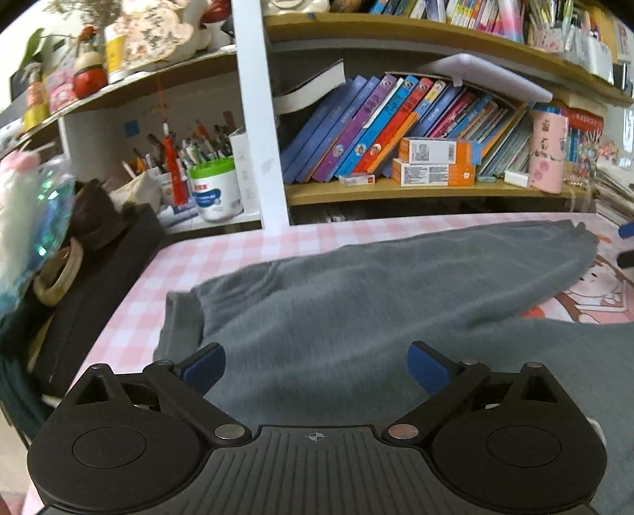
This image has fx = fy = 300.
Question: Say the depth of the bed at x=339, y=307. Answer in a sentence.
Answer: I can't find the bed in this picture.

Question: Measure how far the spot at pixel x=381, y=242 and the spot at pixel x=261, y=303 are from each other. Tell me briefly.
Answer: 173 mm or so.

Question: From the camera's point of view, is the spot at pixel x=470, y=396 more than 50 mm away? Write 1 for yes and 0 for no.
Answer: 1

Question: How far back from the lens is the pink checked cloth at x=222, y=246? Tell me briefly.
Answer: Roughly 412 mm.

